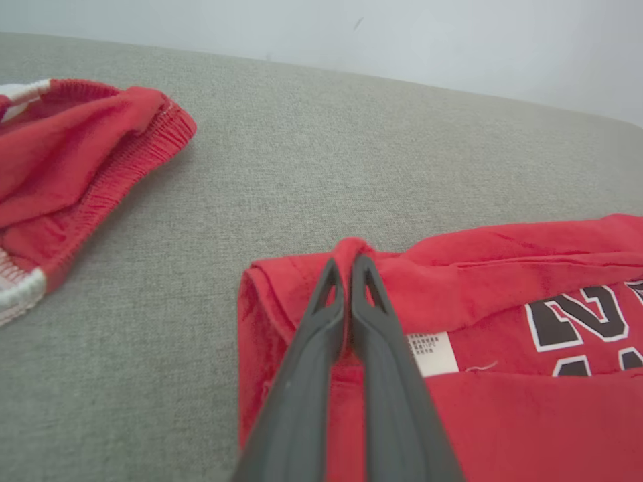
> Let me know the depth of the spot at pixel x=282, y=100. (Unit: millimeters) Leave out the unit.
244
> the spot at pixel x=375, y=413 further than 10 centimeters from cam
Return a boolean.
False
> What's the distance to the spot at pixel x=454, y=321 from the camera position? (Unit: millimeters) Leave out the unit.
141
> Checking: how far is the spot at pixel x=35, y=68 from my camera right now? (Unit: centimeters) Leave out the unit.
21.9
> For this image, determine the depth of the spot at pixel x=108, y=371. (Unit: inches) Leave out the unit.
4.5
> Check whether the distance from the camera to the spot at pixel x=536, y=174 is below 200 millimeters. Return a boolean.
False
